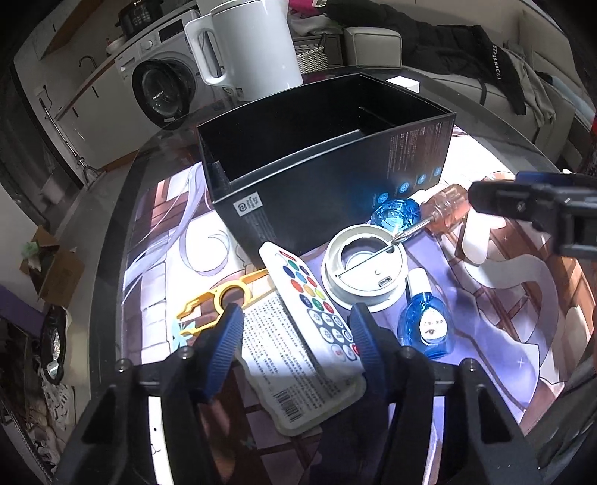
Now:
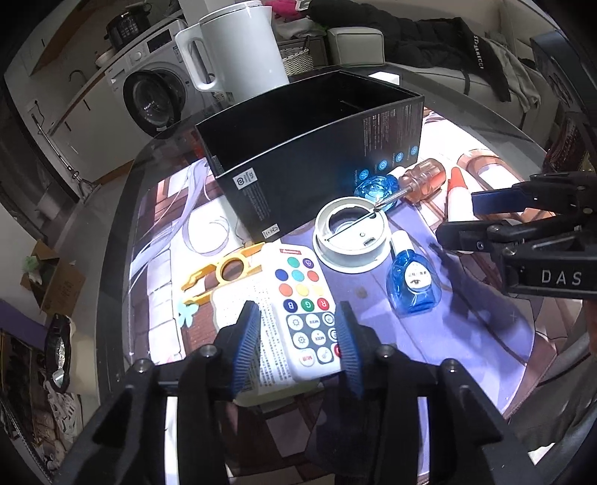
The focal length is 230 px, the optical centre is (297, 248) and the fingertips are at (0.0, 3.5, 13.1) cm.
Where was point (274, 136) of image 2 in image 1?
[284, 142]
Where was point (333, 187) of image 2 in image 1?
[347, 209]
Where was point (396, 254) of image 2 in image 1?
[412, 296]
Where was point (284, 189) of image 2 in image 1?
[293, 212]
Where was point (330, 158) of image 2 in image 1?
[349, 181]
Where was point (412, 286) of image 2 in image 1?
[427, 337]
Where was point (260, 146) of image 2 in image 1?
[267, 152]
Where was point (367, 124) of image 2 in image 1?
[394, 143]
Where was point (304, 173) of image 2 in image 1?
[318, 197]
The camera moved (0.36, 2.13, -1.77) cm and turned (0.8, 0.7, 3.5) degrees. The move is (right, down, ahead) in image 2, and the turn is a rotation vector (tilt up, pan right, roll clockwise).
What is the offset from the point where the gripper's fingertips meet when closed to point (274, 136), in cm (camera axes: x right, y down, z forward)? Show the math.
Match in image 1: (284, 142)
Lens distortion: too large to triangulate
Estimated depth ≈ 22.5 cm
Right of the camera ≈ -2.4 cm
Down from the camera ≈ -11.9 cm
Offset = (right, down, depth) − fingertips = (-2.4, -11.9, 22.5) − (0.0, 3.5, 13.1) = (-2.4, -15.4, 9.4) cm
Would closing now pinch that exact spot? no
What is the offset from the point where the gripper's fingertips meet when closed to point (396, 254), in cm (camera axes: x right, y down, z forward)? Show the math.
Match in image 1: (412, 296)
Lens distortion: too large to triangulate
Estimated depth ≈ 13.8 cm
Right of the camera ≈ 6.4 cm
Down from the camera ≈ 0.4 cm
Offset = (right, down, depth) − fingertips = (6.4, 0.4, 13.8) − (0.0, 3.5, 13.1) = (6.4, -3.1, 0.7) cm
Would closing now pinch that exact spot? no
